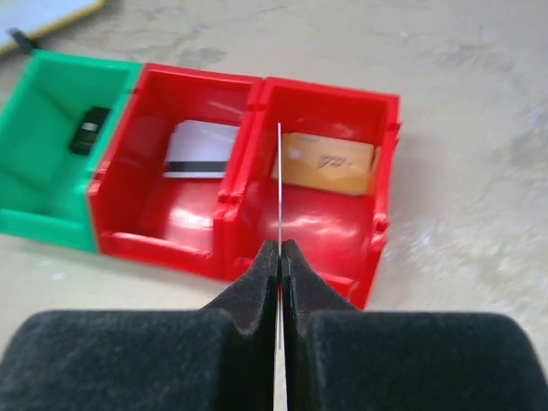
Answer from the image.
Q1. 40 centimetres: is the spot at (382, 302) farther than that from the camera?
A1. no

